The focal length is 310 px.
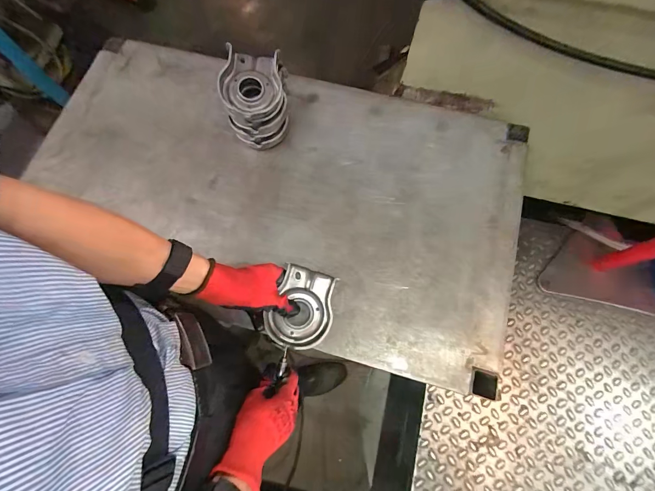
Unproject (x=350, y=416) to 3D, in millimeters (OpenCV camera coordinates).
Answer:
(86, 631, 1158)

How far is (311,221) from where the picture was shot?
56.0cm

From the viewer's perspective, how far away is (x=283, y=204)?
576 millimetres

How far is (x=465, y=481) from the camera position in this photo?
32.24 inches

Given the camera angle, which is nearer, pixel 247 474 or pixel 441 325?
pixel 247 474

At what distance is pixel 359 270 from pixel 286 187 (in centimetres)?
20.6

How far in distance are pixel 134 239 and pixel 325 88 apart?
496mm

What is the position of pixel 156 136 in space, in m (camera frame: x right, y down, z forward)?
(-0.341, -0.216, 0.625)

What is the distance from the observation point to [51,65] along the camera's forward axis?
149.0 cm

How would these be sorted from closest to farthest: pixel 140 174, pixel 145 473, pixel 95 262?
pixel 145 473 → pixel 95 262 → pixel 140 174

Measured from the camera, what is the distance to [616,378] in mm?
875

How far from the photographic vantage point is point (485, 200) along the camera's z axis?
1.834 feet

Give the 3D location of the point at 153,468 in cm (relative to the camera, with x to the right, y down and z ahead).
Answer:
(-15.5, 19.9, 28.1)

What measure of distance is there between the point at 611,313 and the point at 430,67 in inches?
35.10

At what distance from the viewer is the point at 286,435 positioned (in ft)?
1.44

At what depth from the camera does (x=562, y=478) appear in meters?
0.81

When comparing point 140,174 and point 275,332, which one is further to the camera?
point 140,174

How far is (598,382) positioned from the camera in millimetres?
874

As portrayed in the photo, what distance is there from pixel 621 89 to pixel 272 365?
29.61 inches

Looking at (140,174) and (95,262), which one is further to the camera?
(140,174)

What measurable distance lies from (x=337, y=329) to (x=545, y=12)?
1.856 feet

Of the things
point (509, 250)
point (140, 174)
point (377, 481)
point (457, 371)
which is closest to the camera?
point (457, 371)

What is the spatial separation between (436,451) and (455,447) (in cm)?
5.1
